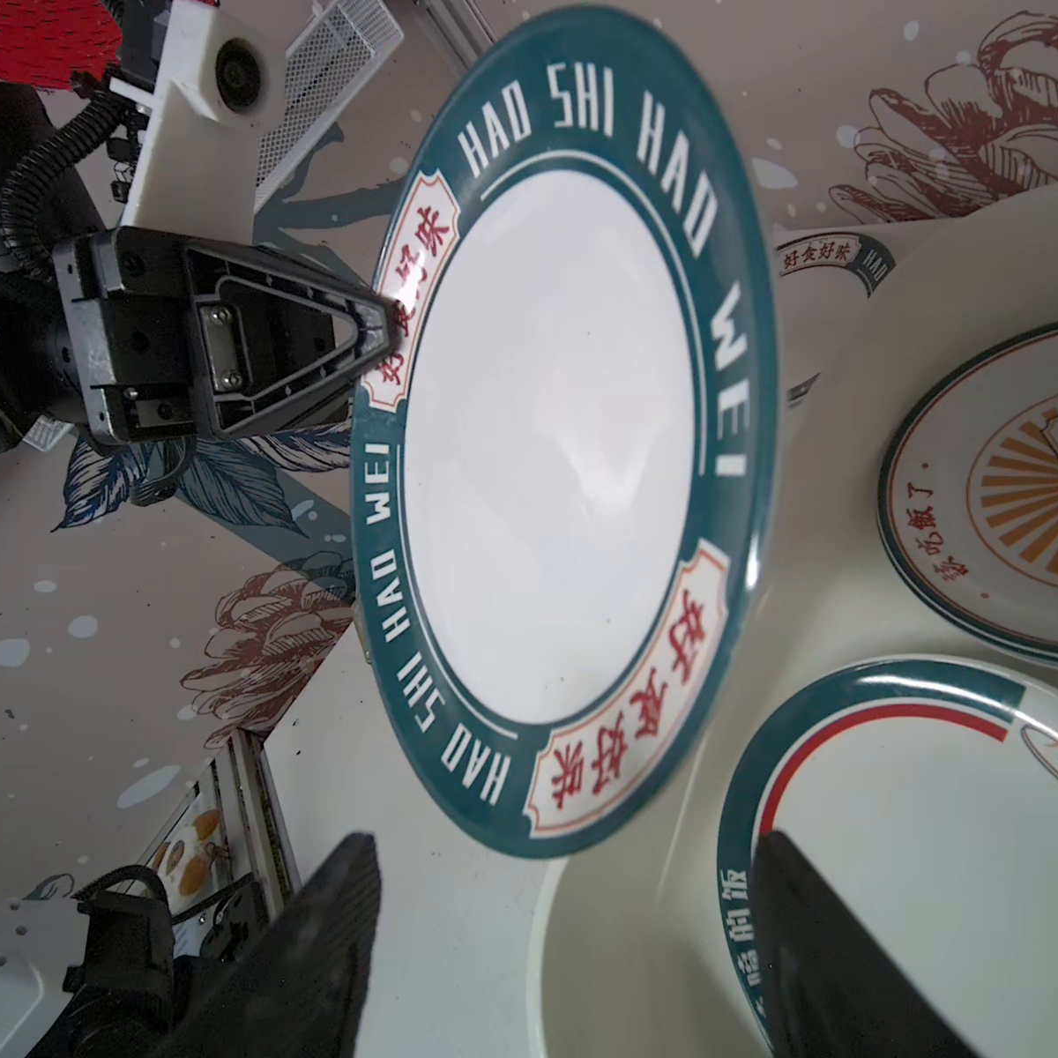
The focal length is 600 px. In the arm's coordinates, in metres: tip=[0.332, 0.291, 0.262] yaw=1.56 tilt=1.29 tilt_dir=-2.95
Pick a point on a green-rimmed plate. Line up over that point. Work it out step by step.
Green-rimmed plate: at (569, 406)
Going straight down, the gripper lands at: (909, 1024)
Gap right in the picture: about 0.012 m, ignoring height (the point only appears left of the landing spot because of the viewpoint)
Gap up in the picture: about 0.087 m
Picture right, in the arm's axes = (cos(yaw), sin(yaw)) = (cos(1.56), sin(1.56)) = (0.011, 1.000)
Picture up, in the arm's axes = (-sin(yaw), cos(yaw)) = (-1.000, 0.011)
Move = gap right * picture right + gap up * picture up = 0.012 * (0.011, 1.000) + 0.087 * (-1.000, 0.011) = (-0.087, 0.013) m
Goal = tip + move = (0.332, 0.291) + (-0.087, 0.013) = (0.245, 0.304) m
Distance to move = sqrt((-0.087)^2 + 0.013^2) = 0.088 m
Lined up to begin with (within 0.02 m)? 0.088 >= 0.02, so no
